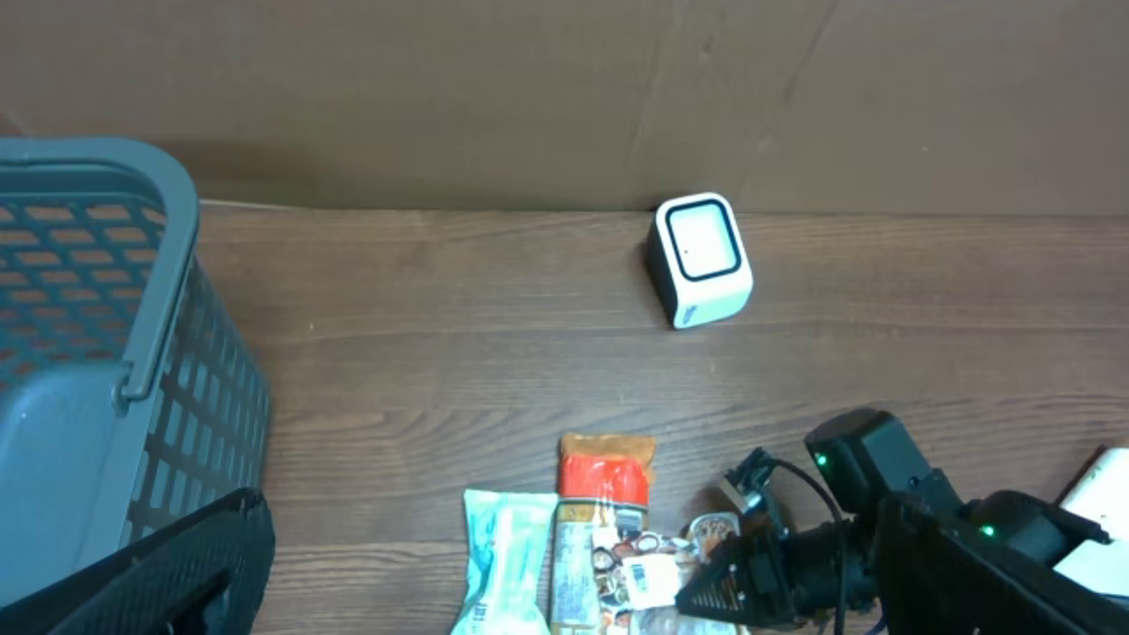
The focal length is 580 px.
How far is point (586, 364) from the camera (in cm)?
61.6
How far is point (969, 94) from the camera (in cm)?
58.5
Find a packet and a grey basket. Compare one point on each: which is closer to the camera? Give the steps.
Packet: pixel (605, 461), depth ≈ 54.2 cm
Grey basket: pixel (134, 404), depth ≈ 29.7 cm
Comparison: 29.7 < 54.2
Closer: grey basket
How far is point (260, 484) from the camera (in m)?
0.52
